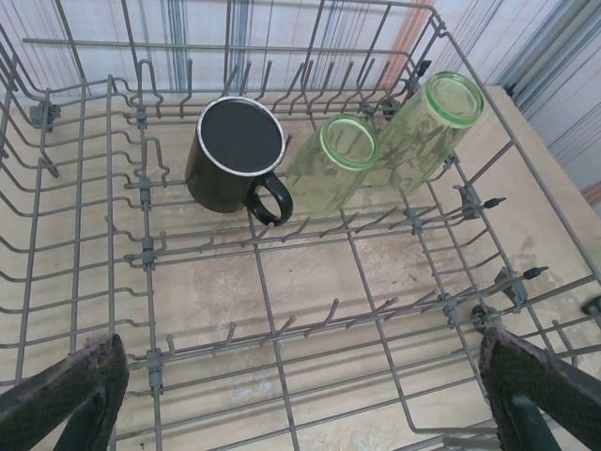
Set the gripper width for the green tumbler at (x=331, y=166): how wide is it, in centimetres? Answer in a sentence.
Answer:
My estimate is 7.2 cm.
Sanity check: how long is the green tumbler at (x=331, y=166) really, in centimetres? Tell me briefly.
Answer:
Probably 10.9 cm.
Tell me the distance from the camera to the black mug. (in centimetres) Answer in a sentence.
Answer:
The depth is 32.2 cm.
